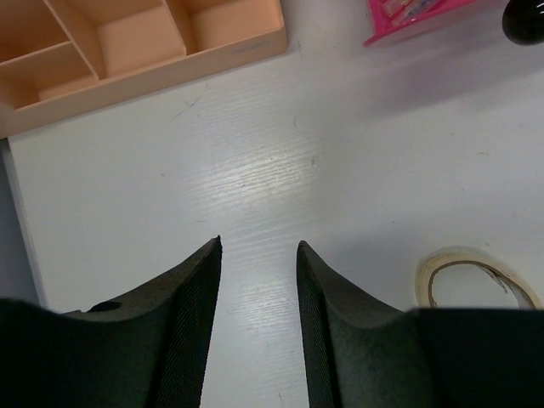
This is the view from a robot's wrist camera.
How far does the surface at x=331, y=230 lie from the point of view of this shot? -> 29.6 centimeters
Which is nearer in depth, the surface at x=157, y=119 or the surface at x=143, y=303? -> The surface at x=143, y=303
What depth would a depth sensor at the camera report for the surface at x=276, y=341? -> 30.3 centimeters
Kindly provide the distance between the surface at x=276, y=341 and the surface at x=331, y=230. -> 11.3 centimeters
I want to know how far the surface at x=163, y=14 is from the camera. -> 28.4 centimeters
Taking depth into account, what's the distance between the surface at x=195, y=197 and the surface at x=345, y=76? -> 17.5 centimeters
How much distance lies between the surface at x=143, y=303 and the surface at x=163, y=14, point to point? -> 28.6 centimeters
